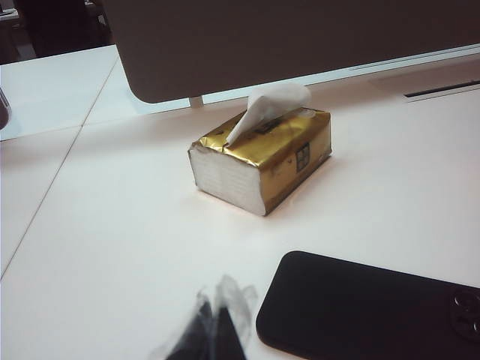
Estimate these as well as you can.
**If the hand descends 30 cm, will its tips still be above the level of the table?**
no

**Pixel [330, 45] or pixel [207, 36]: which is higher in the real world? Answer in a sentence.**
Pixel [207, 36] is higher.

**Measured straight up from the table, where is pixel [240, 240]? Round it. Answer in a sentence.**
Its height is 0 cm.

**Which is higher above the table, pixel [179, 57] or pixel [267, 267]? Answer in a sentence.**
It's pixel [179, 57].

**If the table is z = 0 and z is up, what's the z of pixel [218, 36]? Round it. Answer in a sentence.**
Its height is 11 cm.

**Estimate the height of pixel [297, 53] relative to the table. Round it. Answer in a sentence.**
Its height is 6 cm.

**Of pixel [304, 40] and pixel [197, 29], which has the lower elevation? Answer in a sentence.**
It's pixel [304, 40].

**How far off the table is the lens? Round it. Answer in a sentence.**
The camera is at 22 cm.

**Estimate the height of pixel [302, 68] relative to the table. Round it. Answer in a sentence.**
It's 3 cm up.

